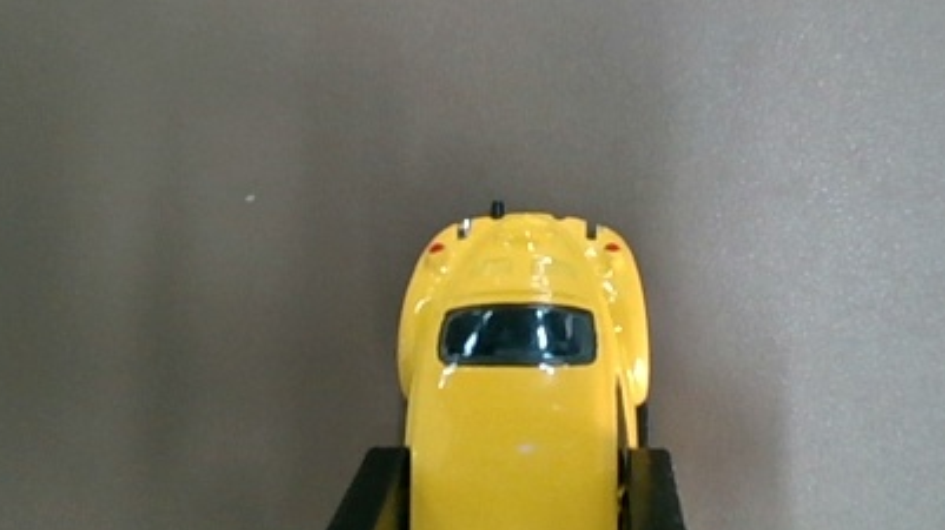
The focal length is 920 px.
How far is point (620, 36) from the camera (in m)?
0.175
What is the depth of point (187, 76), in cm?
18.0
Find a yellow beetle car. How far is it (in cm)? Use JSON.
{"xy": [521, 330], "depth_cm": 14.2}
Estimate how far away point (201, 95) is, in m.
0.179
